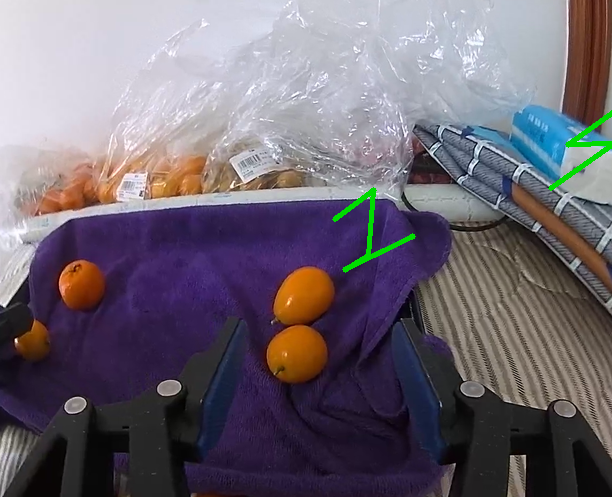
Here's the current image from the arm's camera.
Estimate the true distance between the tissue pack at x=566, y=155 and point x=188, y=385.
12.6 inches

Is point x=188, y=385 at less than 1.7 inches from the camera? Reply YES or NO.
NO

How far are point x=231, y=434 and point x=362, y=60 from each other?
11.3 inches

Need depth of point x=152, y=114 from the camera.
14.3 inches

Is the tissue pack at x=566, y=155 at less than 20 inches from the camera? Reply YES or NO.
YES

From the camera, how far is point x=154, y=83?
13.8 inches

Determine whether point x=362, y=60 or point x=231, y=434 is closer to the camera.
point x=231, y=434

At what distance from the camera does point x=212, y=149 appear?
14.2 inches

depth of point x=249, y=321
8.2 inches

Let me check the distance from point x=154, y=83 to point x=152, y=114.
1.6 inches

